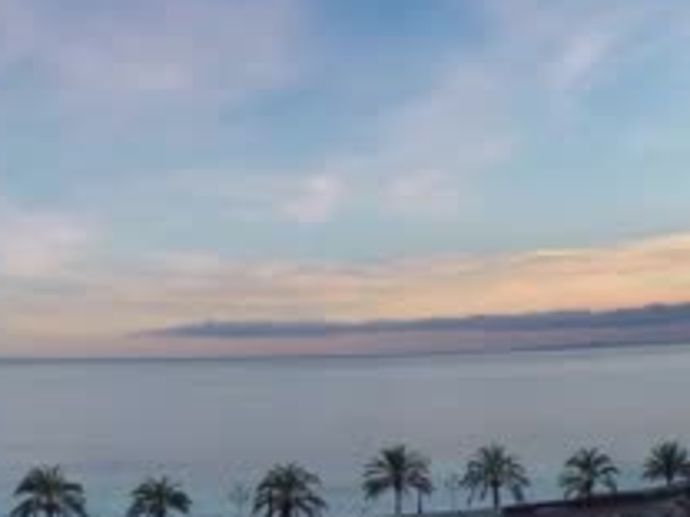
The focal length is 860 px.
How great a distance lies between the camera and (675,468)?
7071 centimetres

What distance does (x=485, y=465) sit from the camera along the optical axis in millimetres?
64706

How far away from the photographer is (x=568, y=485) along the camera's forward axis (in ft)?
225

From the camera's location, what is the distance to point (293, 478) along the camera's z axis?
4779cm
